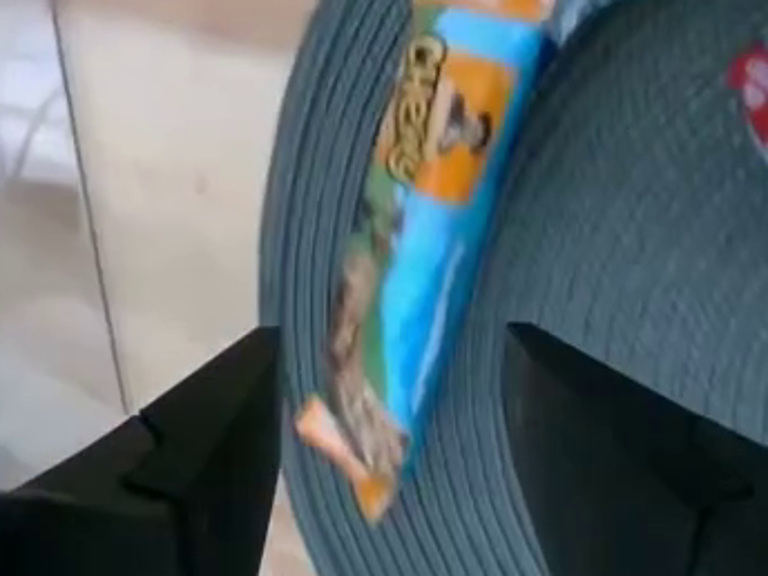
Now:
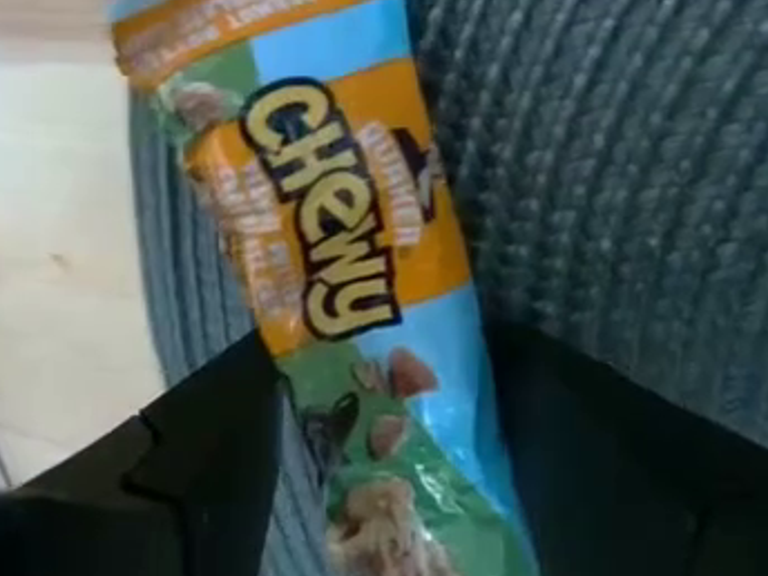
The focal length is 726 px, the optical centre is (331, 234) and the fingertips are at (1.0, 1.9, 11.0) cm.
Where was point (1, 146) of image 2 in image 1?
[179, 103]
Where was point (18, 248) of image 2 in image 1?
[171, 174]
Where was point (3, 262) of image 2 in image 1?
[156, 181]
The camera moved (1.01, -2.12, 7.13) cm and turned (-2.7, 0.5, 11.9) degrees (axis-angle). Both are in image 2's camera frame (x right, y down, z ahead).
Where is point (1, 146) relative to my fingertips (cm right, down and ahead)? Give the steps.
Match in image 1: (179, 103)
Lens distortion: small
Without the rotation = (179, 103) rotated by (2.7, -0.5, -11.9) degrees = (143, 103)
Shift in x = 143 - 1 = 142 px
Pixels from centre = 143 - 331 = -188 px
Depth = (focal length * move right - pixels from centre * move ahead) / shift = (726 * 1.01 - (-188) * 7.13) / 142 = (733.26 - (-1340.44)) / 142 = 2073.7 / 142 = 14.6 cm
Right of the camera = (x - centre x) * depth / focal length = (1 - 331) * 14.6 / 726 = -6.6 cm
Down from the camera = (y - centre y) * depth / focal length = (146 - 234) * 14.6 / 726 = -1.8 cm
Offset = (right, down, depth) - fingertips = (-6.6, -1.8, 14.6) - (1.0, 1.9, 11.0) = (-7.6, -3.7, 3.6) cm
Would closing now pinch that exact spot? no
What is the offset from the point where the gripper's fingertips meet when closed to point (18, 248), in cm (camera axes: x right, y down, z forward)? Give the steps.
Match in image 1: (171, 174)
Lens distortion: small
Without the rotation = (171, 174) rotated by (2.7, -0.5, -11.9) degrees = (151, 175)
Shift in x = 151 - 18 = 133 px
Pixels from centre = 151 - 331 = -180 px
Depth = (focal length * move right - pixels from centre * move ahead) / shift = (726 * 1.01 - (-180) * 7.13) / 133 = (733.26 - (-1283.4)) / 133 = 2016.66 / 133 = 15.2 cm
Right of the camera = (x - centre x) * depth / focal length = (18 - 331) * 15.2 / 726 = -6.6 cm
Down from the camera = (y - centre y) * depth / focal length = (248 - 234) * 15.2 / 726 = 0.3 cm
Offset = (right, down, depth) - fingertips = (-6.6, 0.3, 15.2) - (1.0, 1.9, 11.0) = (-7.6, -1.6, 4.2) cm
Would closing now pinch that exact spot? no
